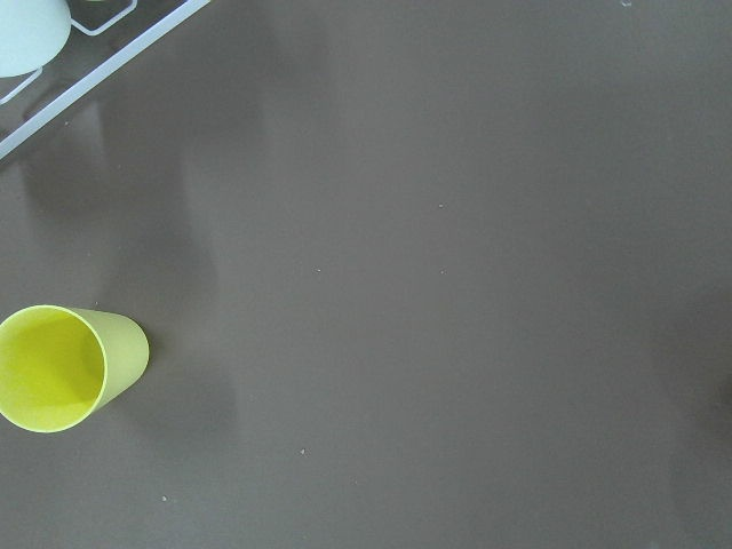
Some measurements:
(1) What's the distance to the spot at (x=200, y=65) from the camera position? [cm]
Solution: About 38.1 centimeters from the camera.
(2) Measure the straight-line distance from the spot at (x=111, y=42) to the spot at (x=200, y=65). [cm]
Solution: Somewhere around 6.5 centimeters.
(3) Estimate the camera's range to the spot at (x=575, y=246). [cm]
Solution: 38.7 centimeters.
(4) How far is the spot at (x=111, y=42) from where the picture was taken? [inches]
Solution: Looks like 14.9 inches.
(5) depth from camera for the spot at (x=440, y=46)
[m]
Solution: It's 0.391 meters away.
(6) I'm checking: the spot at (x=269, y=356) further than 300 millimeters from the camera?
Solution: yep
